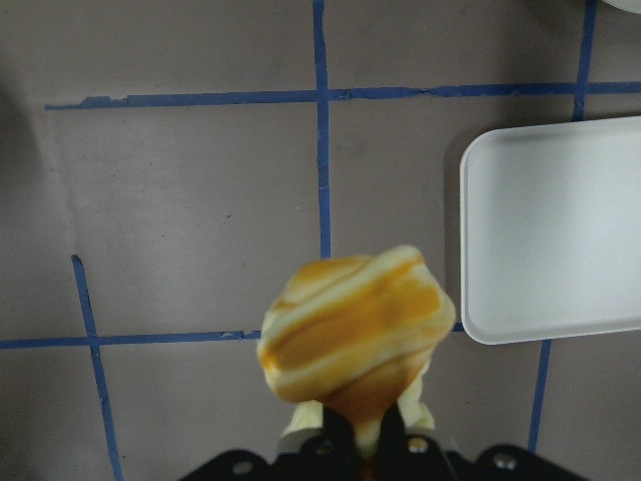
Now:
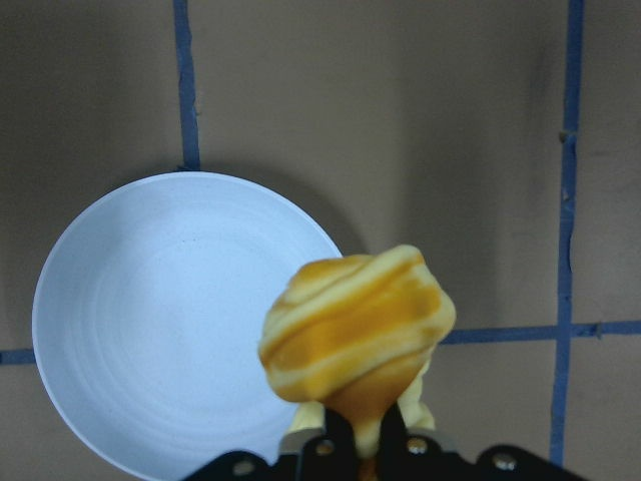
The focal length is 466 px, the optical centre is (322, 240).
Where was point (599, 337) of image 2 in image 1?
[349, 99]
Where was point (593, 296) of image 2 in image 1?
[343, 65]
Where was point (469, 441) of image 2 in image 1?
[256, 183]
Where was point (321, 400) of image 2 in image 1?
moved
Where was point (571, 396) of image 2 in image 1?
[332, 149]
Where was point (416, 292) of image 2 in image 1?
moved
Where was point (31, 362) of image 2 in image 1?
out of view
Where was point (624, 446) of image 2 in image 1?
[377, 191]
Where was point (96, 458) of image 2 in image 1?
out of view
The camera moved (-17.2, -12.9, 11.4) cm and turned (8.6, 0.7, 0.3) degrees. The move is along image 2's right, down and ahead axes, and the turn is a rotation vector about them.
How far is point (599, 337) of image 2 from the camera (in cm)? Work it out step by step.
Match in image 1: (349, 99)
Lens distortion: small
Without the rotation = (349, 99) rotated by (-8.6, -0.7, -0.3) degrees = (342, 173)
Shift in x = 342 - 599 = -257 px
Pixels from centre = 342 - 322 = 20 px
Depth = (focal length × move right - pixels from centre × move ahead) / shift = (466 × (-17.2) - 20 × 11.4) / (-257) = (-8015.2 - 228) / (-257) = -8243.2 / (-257) = 32.1 cm
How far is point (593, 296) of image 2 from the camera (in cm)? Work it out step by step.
Match in image 1: (343, 65)
Lens distortion: small
Without the rotation = (343, 65) rotated by (-8.6, -0.7, -0.3) degrees = (336, 141)
Shift in x = 336 - 593 = -257 px
Pixels from centre = 336 - 322 = 14 px
Depth = (focal length × move right - pixels from centre × move ahead) / shift = (466 × (-17.2) - 14 × 11.4) / (-257) = (-8015.2 - 159.6) / (-257) = -8174.8 / (-257) = 31.8 cm
